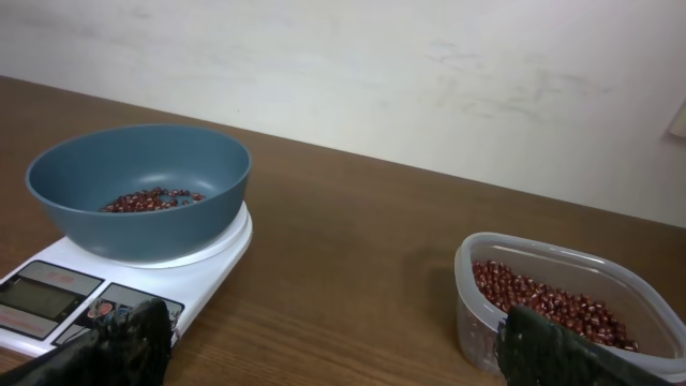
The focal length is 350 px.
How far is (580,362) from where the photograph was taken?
2.58 inches

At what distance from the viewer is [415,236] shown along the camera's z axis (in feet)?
1.433

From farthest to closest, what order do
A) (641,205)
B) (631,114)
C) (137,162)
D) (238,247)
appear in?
(641,205), (631,114), (137,162), (238,247)

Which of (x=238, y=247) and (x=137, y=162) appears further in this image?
(x=137, y=162)

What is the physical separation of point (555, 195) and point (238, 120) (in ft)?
1.920

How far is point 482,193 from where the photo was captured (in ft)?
1.877

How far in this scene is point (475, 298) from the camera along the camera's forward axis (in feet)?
0.823

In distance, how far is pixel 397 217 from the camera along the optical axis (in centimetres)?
47.2

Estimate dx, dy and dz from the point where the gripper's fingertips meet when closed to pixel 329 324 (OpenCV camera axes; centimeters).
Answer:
(-0.9, 8.0, 20.7)

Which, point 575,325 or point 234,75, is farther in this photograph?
point 234,75

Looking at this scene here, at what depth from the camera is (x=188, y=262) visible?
0.295 metres

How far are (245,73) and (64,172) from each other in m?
0.382

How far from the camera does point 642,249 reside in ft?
1.593

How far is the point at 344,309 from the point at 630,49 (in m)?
0.523

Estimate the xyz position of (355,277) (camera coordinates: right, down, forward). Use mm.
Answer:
(16, 87, 358)

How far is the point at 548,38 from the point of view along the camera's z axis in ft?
1.611

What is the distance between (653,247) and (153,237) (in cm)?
63.7

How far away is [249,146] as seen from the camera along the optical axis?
0.603m

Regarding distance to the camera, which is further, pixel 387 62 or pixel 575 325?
pixel 387 62

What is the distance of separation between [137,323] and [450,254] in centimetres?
38.0

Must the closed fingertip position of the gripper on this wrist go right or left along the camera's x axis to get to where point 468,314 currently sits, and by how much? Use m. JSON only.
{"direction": "right", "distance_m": 0.096}

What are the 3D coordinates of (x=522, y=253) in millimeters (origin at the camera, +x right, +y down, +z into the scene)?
(168, 56, 318)

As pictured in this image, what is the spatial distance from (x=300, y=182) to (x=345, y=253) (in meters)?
0.165

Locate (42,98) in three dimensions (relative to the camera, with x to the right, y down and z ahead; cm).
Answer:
(-57.8, -18.3, 67.0)

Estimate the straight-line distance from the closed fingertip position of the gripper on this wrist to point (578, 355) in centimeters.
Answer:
5.4

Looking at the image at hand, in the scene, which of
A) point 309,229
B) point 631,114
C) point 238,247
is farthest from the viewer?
point 631,114

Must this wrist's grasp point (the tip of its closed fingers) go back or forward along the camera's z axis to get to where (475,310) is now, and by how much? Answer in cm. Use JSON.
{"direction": "forward", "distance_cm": 15.1}
